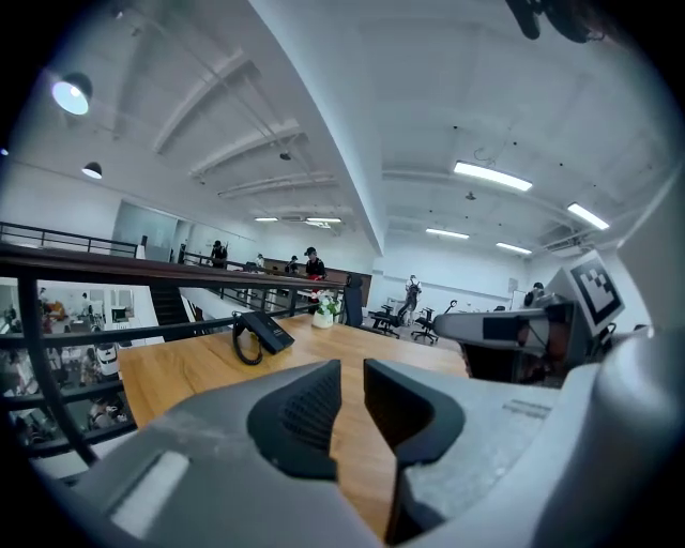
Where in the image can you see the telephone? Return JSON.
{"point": [259, 333]}

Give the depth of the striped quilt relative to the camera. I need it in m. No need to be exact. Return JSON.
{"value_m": null}

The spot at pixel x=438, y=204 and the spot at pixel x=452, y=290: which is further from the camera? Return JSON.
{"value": "spot at pixel x=452, y=290"}

